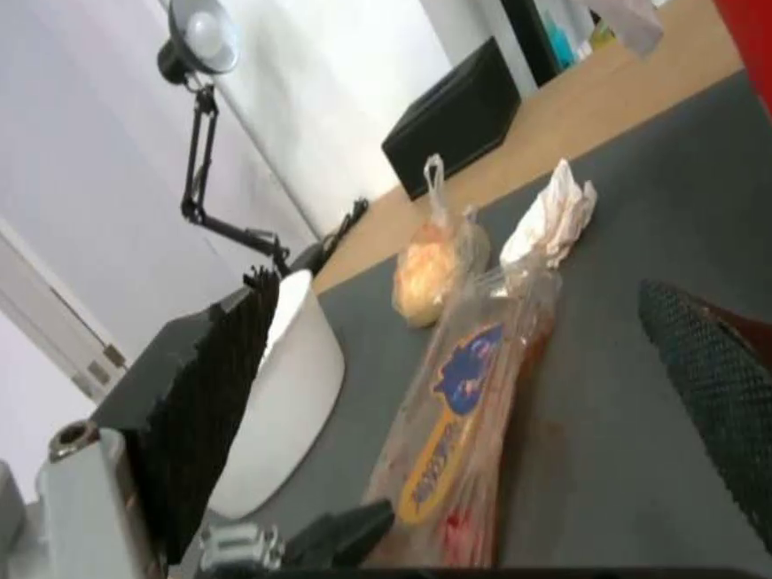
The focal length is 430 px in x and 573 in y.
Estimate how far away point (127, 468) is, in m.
0.068
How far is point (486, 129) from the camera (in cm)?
65.3
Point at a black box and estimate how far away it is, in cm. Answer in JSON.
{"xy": [463, 116], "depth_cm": 65.7}
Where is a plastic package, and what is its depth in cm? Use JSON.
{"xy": [448, 249], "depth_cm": 42.2}
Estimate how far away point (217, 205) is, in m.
1.182
